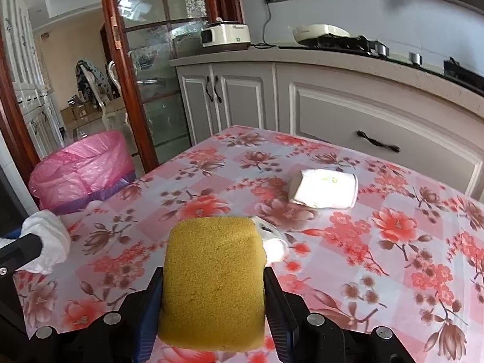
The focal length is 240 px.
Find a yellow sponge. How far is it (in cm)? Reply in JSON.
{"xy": [215, 281], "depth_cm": 10.1}
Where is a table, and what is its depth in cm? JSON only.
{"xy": [405, 270], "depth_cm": 20.2}
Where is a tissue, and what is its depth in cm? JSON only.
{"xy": [47, 241], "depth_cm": 15.8}
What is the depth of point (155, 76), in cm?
128.2
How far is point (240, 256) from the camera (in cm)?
10.7
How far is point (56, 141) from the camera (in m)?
2.324
